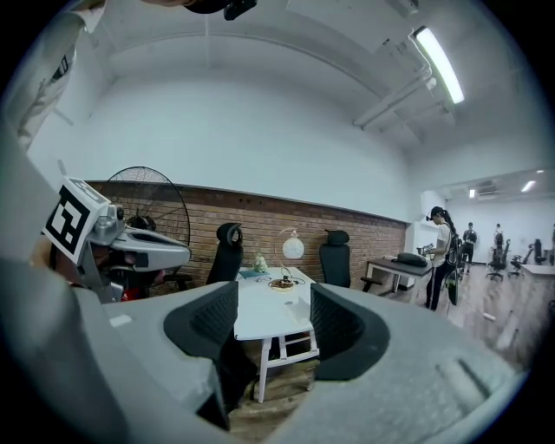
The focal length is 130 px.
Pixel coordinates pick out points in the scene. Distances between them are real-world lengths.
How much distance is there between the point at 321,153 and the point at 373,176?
3.092 ft

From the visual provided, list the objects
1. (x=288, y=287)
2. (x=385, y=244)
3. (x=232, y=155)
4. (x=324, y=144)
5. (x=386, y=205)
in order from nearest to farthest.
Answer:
(x=288, y=287) < (x=232, y=155) < (x=324, y=144) < (x=386, y=205) < (x=385, y=244)

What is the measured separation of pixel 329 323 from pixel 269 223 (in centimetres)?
122.7

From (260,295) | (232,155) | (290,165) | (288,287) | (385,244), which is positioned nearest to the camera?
(260,295)

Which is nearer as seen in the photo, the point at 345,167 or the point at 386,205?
the point at 345,167

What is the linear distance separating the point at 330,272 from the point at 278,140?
4.610ft

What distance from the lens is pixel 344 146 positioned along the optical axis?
1.449 m

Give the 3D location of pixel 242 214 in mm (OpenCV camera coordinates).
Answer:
(-311, -56, 1221)

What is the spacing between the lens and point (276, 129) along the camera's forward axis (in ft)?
3.906

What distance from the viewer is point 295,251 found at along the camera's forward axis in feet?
2.483

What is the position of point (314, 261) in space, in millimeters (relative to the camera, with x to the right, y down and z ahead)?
(442, 462, 1415)

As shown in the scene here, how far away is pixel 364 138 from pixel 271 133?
1.512m

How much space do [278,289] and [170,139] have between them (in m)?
1.550

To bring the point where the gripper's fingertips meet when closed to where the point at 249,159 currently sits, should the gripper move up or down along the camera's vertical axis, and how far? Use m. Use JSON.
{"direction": "up", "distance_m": 0.609}

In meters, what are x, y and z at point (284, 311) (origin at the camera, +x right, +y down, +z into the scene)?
(0.042, 0.441, 0.560)

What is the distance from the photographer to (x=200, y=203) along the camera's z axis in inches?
44.10

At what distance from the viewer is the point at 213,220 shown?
115.0 cm

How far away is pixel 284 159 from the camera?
1205mm

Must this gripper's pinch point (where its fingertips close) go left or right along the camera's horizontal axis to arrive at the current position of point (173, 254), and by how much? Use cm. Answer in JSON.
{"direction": "left", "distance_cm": 12.4}

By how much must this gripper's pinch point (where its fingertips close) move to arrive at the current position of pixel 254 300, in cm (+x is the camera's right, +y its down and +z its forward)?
(-10.4, 37.8, 53.4)

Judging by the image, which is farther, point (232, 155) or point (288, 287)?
point (232, 155)

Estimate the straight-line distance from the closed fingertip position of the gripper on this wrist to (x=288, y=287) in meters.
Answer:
0.773

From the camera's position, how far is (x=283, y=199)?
122.6cm

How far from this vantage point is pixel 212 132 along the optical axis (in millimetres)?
1018

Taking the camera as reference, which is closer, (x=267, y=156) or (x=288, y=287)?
(x=288, y=287)

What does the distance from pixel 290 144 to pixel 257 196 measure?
0.631 m

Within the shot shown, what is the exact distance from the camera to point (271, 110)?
3.879 ft
